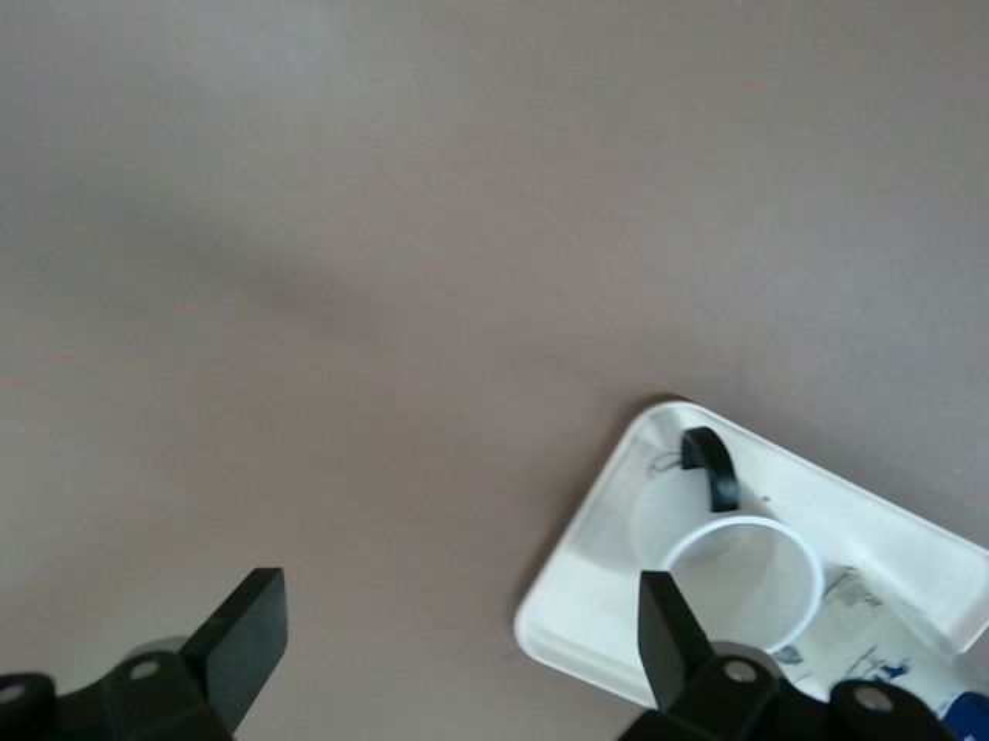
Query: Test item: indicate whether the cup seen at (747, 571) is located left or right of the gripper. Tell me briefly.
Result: My answer: right.
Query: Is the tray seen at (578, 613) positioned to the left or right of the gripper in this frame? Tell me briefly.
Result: Right.
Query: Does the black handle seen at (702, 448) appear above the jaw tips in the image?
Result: Yes.
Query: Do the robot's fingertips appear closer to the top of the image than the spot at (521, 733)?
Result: Yes.
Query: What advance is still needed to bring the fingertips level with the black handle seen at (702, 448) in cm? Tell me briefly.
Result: Roughly 17.7 cm.
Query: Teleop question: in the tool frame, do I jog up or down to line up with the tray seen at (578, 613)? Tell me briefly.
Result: You'd move down.
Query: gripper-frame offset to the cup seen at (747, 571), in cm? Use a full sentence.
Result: It's 17.5 cm to the right, 8.8 cm down and 22.7 cm forward in the gripper's frame.
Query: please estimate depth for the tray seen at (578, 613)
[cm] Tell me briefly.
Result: That's 43.3 cm.
